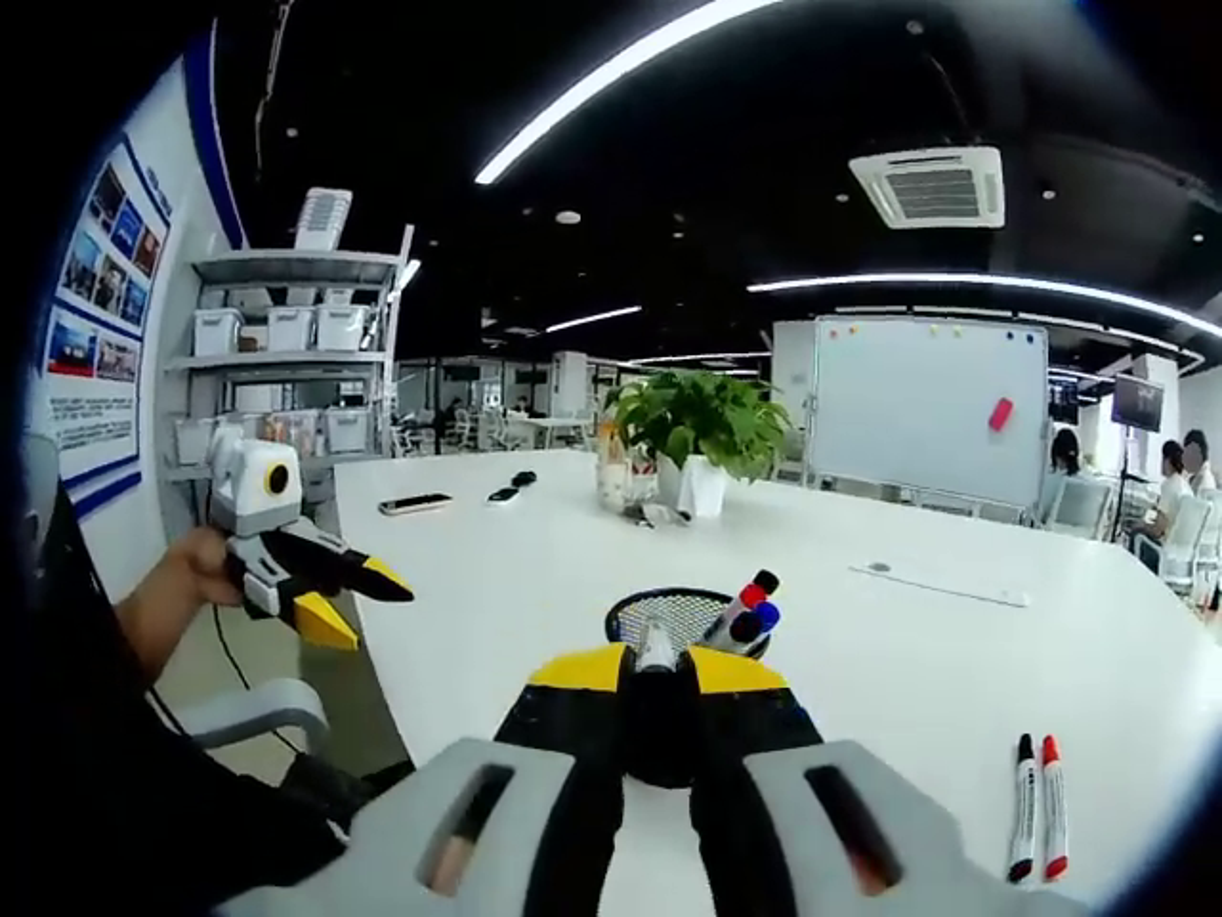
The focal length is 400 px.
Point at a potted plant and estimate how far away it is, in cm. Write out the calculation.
Location: (711, 428)
Edge pixels: (668, 371), (740, 479)
Size in the image = sqrt((740 - 668)^2 + (479 - 371)^2) = 130 px
True size ≈ 25.0 cm
Depth = focal length * true size / size in the image = 400 * 25.0 / 130 = 76.9 cm
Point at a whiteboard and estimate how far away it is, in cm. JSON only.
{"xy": [909, 390], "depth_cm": 112.9}
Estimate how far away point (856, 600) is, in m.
0.422
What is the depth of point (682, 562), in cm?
55.8
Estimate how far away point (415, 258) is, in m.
3.576
